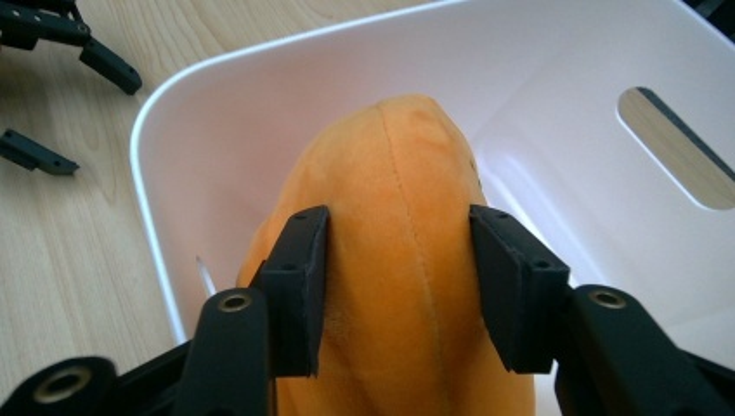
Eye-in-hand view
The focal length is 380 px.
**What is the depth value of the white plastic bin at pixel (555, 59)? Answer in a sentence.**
From the look of it, the white plastic bin at pixel (555, 59) is 0.230 m from the camera.

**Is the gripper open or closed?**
The gripper is partly open, with its fingers apart on either side of the orange object.

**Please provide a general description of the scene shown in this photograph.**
Two black gripper fingers are positioned on either side of a soft, orange, plush-like object with a visible seam. A white plastic bin with a rounded handle opening is seen beneath and around the object, resting on a light wood-grain surface. Parts of another black mechanical device are visible at the upper left.

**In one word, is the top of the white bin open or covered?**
Open

